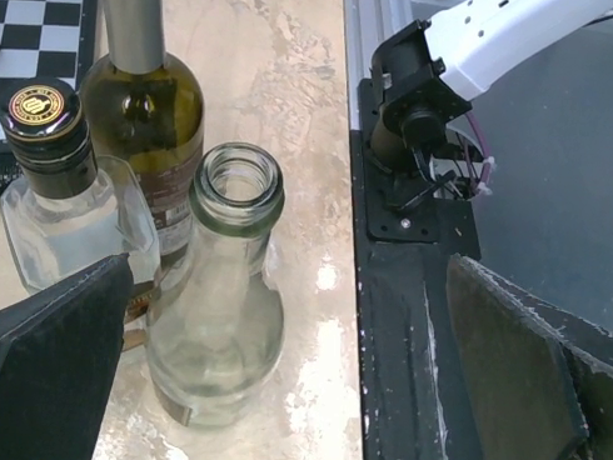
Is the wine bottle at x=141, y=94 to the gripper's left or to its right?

left

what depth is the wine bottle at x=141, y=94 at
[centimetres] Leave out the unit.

29.1

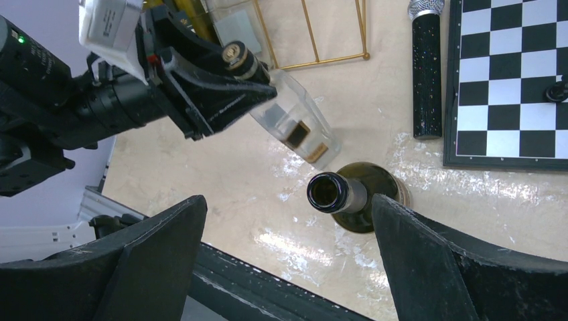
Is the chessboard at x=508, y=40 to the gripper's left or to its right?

right

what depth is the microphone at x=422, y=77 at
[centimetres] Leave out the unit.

42.6

